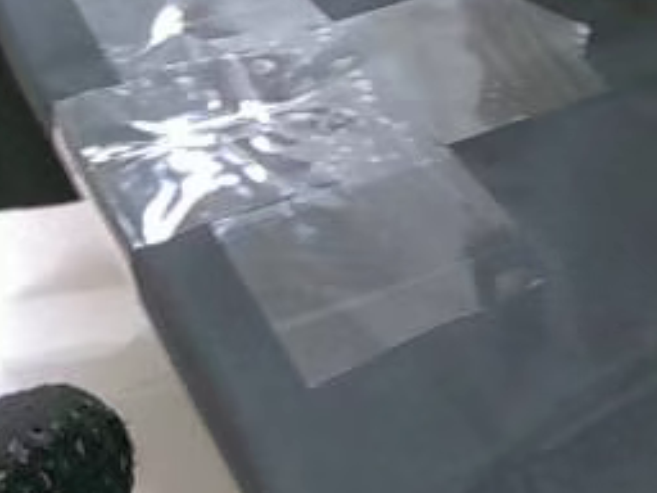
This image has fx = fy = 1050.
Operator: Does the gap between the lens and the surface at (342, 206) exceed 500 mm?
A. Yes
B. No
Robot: B.
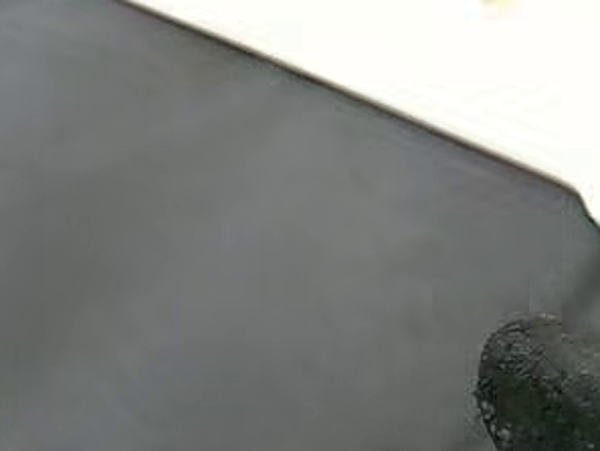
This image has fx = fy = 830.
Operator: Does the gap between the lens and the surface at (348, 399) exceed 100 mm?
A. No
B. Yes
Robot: B.
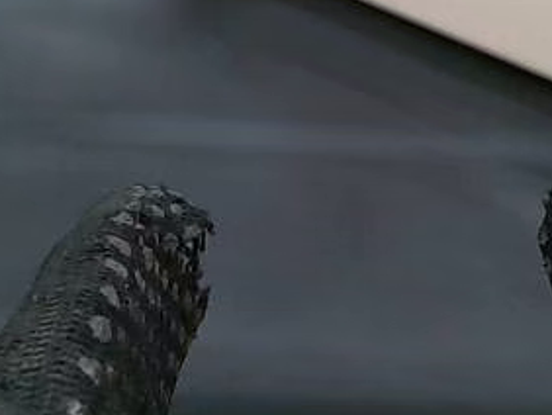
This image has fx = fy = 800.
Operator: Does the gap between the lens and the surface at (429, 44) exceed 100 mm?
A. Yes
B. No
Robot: A.
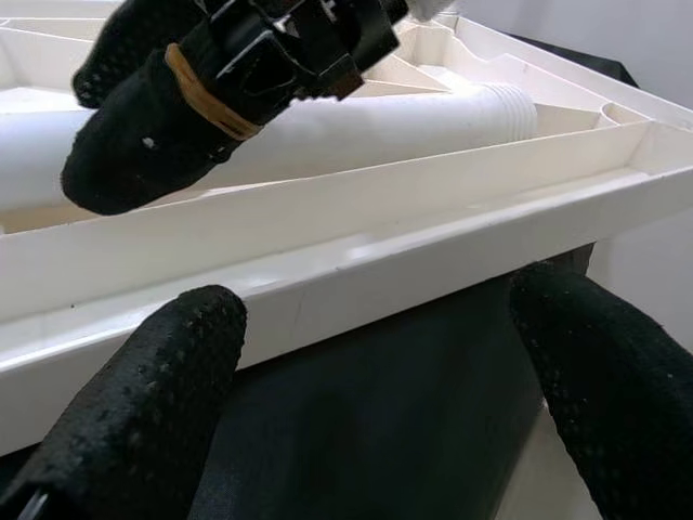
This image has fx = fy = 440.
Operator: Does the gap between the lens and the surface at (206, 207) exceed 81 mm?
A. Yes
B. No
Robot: A.
